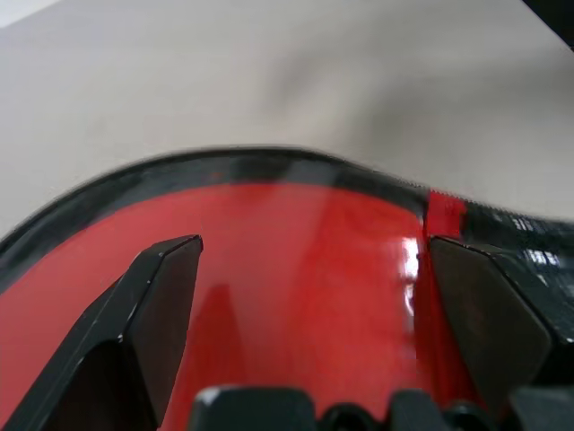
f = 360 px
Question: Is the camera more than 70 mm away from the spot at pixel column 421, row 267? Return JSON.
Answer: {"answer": true}

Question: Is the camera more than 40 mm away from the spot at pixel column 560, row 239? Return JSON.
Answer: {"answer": true}

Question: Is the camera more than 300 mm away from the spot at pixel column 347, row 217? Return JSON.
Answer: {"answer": false}

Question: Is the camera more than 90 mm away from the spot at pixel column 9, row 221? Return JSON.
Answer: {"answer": true}

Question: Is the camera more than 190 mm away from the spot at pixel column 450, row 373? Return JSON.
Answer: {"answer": false}

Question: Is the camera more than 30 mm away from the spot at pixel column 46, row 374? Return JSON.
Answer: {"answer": true}

